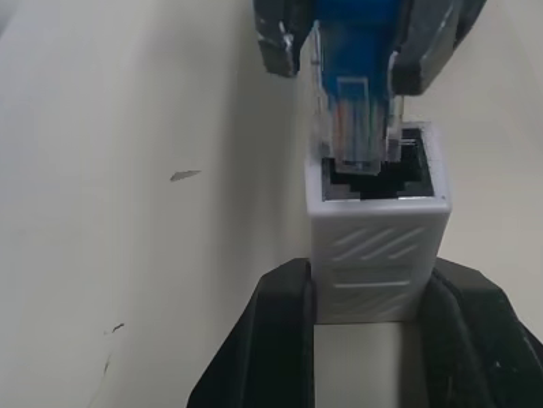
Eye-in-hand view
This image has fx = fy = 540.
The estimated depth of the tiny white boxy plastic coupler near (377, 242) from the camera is 8 centimetres.
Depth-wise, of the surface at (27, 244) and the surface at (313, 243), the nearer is the surface at (313, 243).
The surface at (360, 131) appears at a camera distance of 7 centimetres.
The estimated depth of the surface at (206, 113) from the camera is 14 centimetres.
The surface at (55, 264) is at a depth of 11 centimetres.
